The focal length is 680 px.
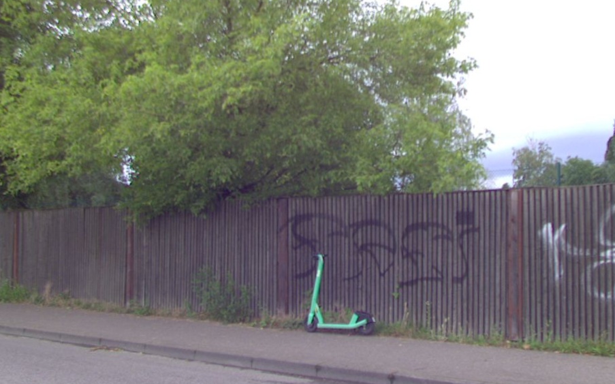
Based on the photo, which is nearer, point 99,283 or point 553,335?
point 553,335

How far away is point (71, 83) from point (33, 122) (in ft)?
3.25

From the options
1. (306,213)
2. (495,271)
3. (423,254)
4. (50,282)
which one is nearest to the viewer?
(495,271)

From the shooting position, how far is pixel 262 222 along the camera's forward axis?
11705 mm

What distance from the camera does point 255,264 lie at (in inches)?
463

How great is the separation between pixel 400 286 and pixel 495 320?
1512 millimetres

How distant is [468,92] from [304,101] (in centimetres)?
401

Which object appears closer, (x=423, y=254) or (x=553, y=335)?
(x=553, y=335)

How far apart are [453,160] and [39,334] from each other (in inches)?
280

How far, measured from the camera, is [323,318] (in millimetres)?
10082

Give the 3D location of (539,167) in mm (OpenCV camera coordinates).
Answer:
(4919, -499, 14288)

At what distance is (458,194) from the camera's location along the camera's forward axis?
9573 mm

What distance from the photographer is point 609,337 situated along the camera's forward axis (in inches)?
323

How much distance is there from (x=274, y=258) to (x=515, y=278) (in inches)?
164

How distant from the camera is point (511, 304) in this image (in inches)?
356

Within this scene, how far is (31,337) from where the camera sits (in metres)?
11.1

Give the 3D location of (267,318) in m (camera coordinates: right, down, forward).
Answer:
(-0.65, 2.02, 11.04)

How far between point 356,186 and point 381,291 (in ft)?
6.43

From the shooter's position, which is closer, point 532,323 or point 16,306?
point 532,323

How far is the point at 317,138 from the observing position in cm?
1011

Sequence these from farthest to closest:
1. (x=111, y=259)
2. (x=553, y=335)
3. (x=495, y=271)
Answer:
(x=111, y=259) > (x=495, y=271) > (x=553, y=335)

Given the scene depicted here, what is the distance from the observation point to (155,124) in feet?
30.9

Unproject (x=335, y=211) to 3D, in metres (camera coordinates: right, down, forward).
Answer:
(0.45, 0.30, 10.78)
